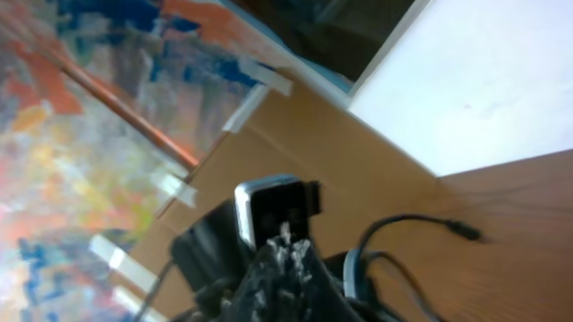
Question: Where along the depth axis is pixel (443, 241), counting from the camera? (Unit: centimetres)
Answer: 70.9

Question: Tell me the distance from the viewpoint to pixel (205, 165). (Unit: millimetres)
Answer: 932

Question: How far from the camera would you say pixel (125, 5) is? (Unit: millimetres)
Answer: 1016

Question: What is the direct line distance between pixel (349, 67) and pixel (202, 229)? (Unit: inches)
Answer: 32.1

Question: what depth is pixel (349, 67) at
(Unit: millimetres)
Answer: 948

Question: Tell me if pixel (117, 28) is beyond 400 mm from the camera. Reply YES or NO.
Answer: YES

